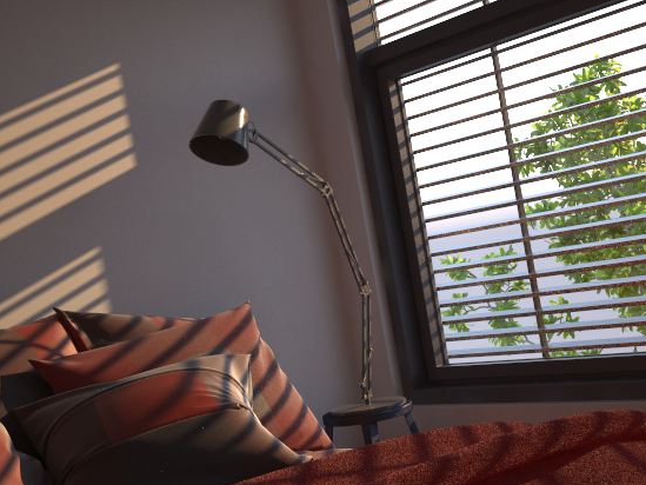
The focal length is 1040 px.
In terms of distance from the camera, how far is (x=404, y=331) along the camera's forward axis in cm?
419

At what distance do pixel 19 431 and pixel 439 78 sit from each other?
208 centimetres

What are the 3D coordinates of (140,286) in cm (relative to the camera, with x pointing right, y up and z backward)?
(-64, -16, -374)

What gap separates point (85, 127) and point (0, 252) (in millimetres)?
542

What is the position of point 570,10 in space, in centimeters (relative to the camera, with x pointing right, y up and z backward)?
(84, 79, -351)

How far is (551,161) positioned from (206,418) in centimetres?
172

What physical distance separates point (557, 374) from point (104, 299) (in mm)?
1635

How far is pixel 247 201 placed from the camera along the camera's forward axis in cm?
409

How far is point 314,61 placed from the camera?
171 inches

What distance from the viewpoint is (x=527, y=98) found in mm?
3744

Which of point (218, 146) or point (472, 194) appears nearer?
point (218, 146)

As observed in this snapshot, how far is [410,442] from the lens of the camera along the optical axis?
87.9 inches

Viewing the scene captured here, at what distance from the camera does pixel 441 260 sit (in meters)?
4.16

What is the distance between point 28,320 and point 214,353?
0.72 m

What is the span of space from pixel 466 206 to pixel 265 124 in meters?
0.87

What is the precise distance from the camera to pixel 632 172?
3.44 meters

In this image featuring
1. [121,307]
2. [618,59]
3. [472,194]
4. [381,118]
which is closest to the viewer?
[618,59]

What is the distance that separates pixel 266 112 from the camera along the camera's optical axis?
13.8ft

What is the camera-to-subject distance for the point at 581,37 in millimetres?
3540

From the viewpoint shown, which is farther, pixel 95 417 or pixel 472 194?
pixel 472 194

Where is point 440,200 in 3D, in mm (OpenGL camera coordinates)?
(468, 166, -4122)

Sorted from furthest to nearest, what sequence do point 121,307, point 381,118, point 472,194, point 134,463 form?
point 381,118
point 472,194
point 121,307
point 134,463

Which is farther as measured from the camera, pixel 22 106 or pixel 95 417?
pixel 22 106
